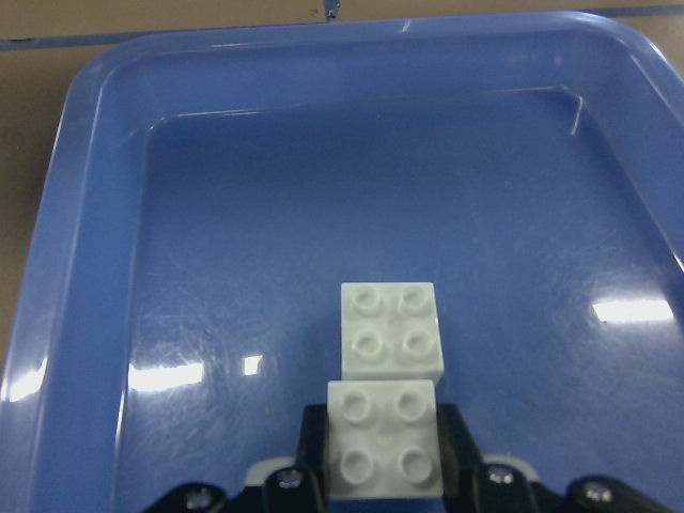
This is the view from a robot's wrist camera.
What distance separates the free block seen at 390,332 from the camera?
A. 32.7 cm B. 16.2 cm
B.

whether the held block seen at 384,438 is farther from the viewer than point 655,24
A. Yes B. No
B.

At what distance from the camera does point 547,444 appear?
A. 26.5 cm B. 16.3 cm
B.

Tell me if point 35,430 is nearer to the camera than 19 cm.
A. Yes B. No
A.

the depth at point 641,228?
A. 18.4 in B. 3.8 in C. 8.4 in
C.

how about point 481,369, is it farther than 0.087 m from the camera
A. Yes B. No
A.

